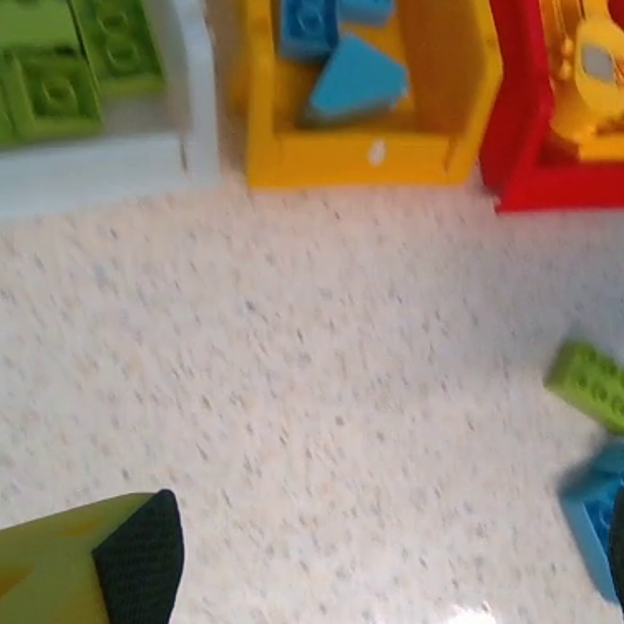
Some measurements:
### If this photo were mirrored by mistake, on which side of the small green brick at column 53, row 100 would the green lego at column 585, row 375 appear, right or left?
Left.

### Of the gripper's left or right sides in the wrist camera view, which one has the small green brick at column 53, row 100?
Left.

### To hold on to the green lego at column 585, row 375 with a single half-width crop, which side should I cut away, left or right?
Left.

